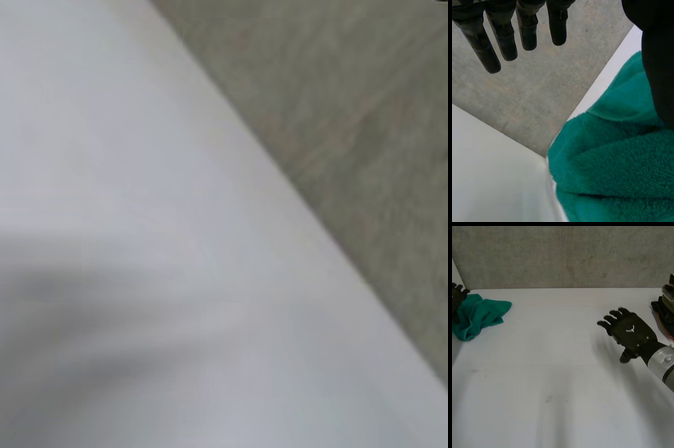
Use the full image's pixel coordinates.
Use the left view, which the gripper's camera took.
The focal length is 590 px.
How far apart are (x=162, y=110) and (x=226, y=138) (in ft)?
0.381

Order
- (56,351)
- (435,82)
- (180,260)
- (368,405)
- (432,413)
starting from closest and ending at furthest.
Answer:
(56,351) < (180,260) < (368,405) < (432,413) < (435,82)

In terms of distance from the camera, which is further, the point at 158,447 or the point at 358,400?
the point at 358,400

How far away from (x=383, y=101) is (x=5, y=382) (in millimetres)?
550

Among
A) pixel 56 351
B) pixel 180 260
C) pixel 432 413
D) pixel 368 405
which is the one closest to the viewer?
pixel 56 351

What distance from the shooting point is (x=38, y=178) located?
30.4 cm

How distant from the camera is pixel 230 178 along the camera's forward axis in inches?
21.38

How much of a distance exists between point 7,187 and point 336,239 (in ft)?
1.507

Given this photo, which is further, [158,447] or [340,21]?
[340,21]

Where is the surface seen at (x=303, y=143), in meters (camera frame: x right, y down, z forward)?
(0.093, -0.097, 0.700)

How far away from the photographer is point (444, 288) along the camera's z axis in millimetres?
619

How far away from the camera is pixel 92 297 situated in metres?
0.275

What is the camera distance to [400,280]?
640mm

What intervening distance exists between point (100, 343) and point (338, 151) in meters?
0.479

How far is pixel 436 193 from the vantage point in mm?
626

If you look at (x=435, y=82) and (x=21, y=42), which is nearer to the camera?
(x=21, y=42)

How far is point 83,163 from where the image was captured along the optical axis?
350 millimetres

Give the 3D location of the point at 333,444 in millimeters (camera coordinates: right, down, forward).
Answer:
(62, 126, 353)

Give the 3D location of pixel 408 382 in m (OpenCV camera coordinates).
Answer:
(0.159, 0.136, 0.533)

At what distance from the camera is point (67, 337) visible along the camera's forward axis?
245mm

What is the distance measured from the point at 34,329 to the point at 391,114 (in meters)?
0.516

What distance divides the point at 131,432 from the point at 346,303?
1.148 feet

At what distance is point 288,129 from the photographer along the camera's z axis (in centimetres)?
71.1
